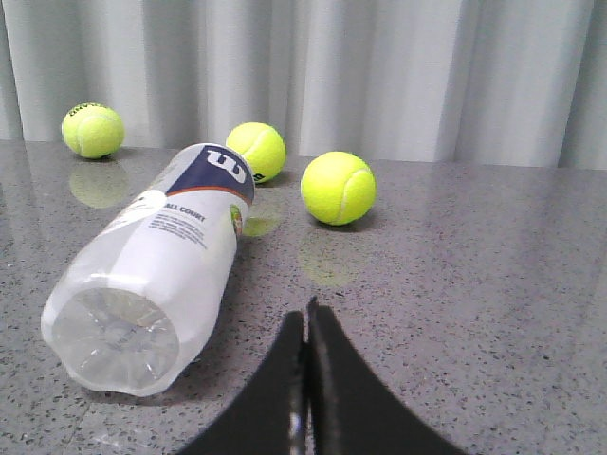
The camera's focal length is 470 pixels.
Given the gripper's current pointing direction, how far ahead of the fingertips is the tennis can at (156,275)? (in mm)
84 mm

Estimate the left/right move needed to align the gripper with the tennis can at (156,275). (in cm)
7 cm to the left

